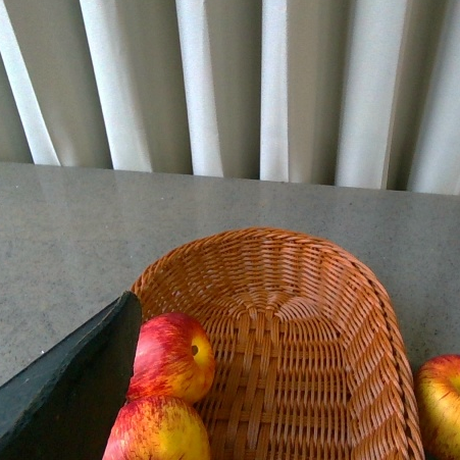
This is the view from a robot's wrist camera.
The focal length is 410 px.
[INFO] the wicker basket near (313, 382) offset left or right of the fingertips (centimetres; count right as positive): 3.2
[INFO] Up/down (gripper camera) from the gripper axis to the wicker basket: down
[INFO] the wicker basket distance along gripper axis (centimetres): 14.7
